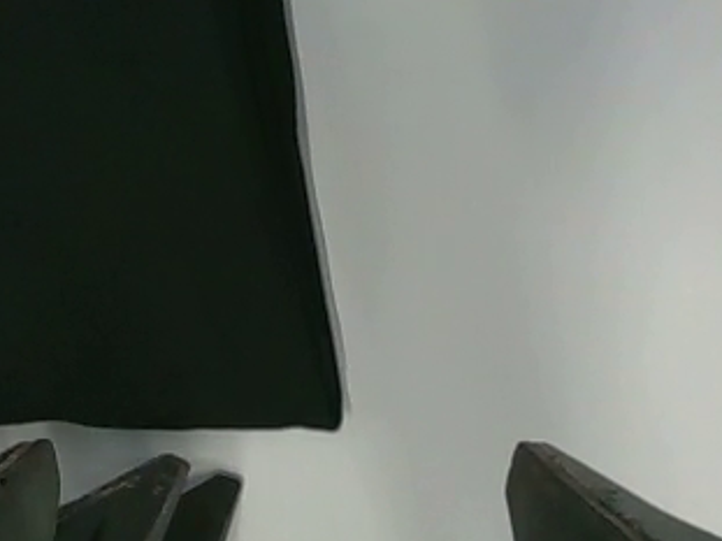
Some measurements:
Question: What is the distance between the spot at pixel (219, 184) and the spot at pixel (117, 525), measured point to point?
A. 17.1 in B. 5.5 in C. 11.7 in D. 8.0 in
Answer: B

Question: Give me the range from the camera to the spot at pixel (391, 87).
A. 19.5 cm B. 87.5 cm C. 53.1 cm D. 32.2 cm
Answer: D

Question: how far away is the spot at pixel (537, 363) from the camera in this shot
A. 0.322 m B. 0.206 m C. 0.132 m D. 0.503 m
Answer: A

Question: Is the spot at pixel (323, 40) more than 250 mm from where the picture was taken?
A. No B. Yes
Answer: B

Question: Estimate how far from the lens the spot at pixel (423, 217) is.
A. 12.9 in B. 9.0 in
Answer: A

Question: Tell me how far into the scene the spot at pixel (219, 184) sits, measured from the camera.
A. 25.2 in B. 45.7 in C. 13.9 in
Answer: C

